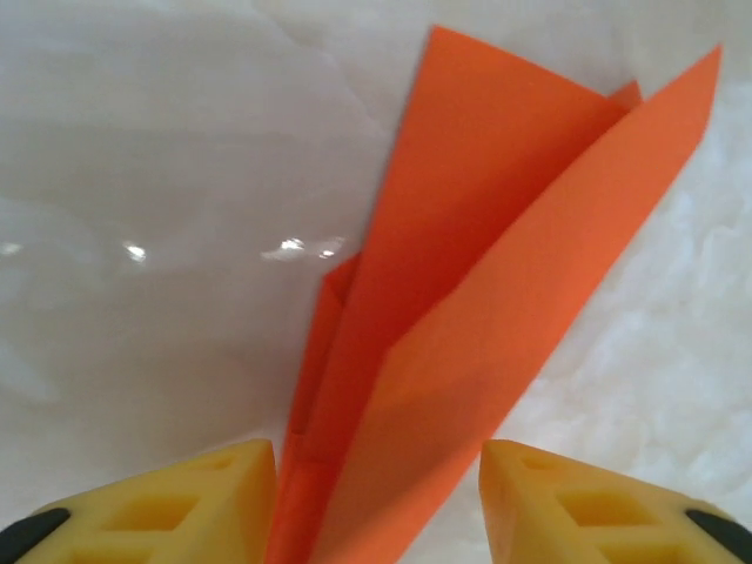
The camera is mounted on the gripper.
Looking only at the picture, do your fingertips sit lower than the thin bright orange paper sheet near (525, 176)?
Yes.

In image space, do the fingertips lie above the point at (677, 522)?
Yes.

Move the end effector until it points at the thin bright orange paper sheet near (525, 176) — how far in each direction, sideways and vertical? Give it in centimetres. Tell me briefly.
Correction is 3.5 centimetres to the right and 4.9 centimetres up.

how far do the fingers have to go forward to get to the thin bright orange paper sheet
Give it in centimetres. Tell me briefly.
Around 4.0 centimetres to go.

